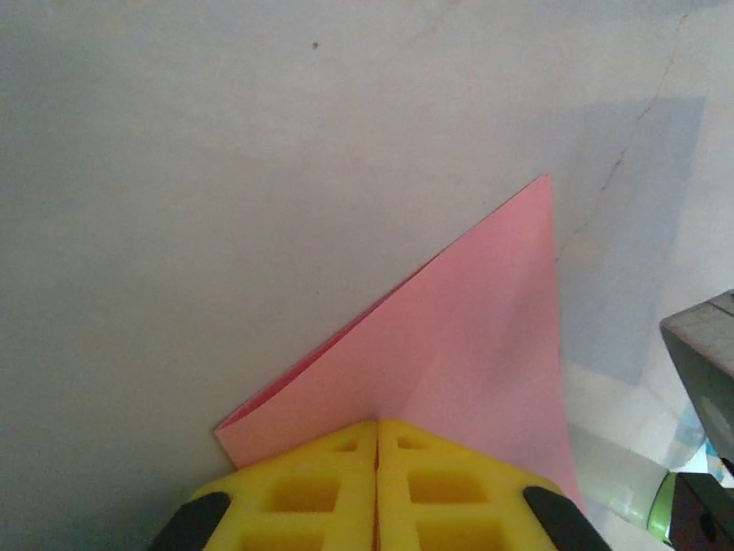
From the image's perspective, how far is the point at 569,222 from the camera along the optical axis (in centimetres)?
12.9

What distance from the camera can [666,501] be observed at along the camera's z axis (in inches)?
12.27

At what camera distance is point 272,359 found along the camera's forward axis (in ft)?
0.24

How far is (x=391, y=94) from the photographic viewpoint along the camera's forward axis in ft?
0.25

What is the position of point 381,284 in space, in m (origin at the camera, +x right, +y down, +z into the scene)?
(0.003, 0.002, 0.084)

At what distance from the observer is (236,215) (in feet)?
0.20

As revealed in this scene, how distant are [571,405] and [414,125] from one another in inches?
5.17

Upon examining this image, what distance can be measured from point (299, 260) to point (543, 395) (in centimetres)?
10.8

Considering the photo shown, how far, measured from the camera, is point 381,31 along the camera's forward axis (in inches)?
2.78

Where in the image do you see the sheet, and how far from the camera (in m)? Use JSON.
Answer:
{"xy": [469, 356], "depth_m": 0.110}

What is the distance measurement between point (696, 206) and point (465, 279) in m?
0.18

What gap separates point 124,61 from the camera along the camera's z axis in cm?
4.9

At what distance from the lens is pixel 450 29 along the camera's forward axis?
0.08 m

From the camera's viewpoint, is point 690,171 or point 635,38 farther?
point 690,171

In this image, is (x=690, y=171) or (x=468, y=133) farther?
(x=690, y=171)

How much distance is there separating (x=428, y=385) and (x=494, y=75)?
6.7cm

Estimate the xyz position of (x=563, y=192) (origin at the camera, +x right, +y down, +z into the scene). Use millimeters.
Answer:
(53, -23, 122)

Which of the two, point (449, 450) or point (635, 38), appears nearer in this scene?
point (449, 450)
